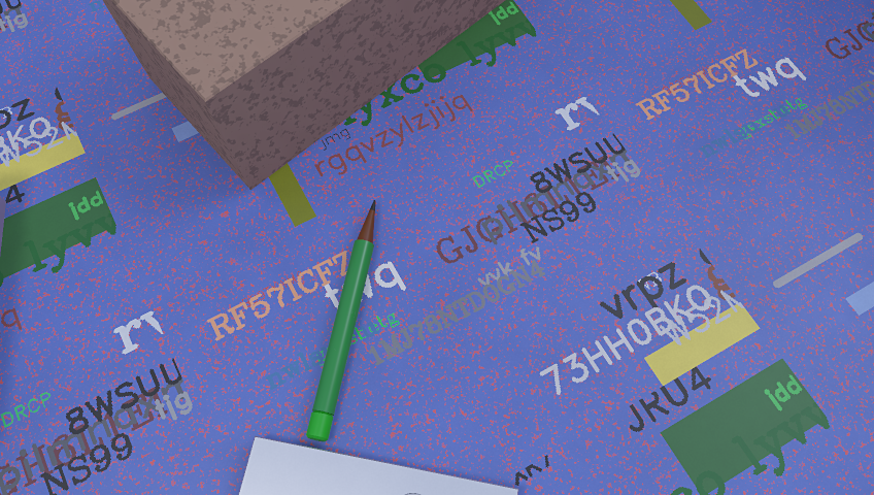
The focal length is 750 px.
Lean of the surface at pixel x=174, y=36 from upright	90 deg
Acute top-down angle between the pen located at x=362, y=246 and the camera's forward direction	11 deg
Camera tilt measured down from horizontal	67 deg
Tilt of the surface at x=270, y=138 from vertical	0 deg
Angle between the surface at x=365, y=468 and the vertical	90 deg
